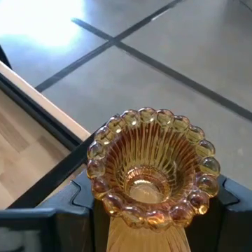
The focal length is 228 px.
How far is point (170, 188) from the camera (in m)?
0.08
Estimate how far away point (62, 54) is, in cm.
181.7
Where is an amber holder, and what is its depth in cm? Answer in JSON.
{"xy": [148, 176], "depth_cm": 8.7}
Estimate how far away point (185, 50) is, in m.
1.88
